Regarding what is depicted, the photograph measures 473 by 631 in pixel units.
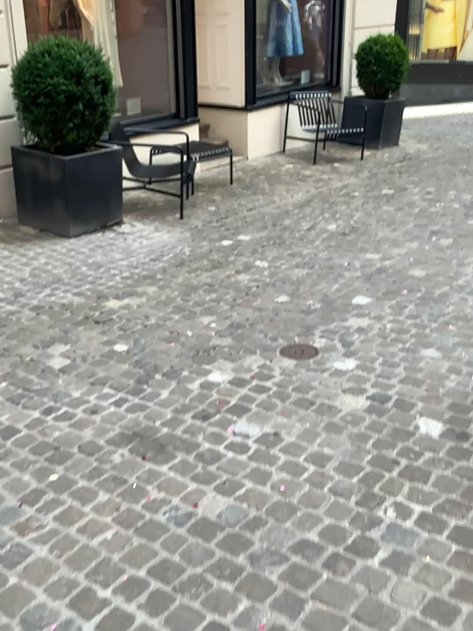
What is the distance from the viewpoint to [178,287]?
171 inches

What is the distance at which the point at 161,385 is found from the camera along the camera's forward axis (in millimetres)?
3100

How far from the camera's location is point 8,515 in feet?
7.52

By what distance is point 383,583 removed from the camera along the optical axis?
1950mm

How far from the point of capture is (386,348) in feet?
11.0

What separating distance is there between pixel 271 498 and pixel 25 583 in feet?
2.56

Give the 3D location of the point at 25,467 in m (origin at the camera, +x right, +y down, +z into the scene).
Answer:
(-0.74, 0.53, 2.54)

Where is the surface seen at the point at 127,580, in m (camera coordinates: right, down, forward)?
(-0.30, 0.73, 2.00)

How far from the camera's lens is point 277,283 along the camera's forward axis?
14.1 feet

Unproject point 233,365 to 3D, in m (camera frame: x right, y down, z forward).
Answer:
(-0.01, 0.22, 3.26)

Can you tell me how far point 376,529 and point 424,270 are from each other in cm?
252

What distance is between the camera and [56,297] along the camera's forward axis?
4.24 m

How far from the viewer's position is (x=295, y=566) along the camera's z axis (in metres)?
2.02

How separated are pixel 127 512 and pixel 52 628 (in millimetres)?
489

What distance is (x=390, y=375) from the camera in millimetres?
3095
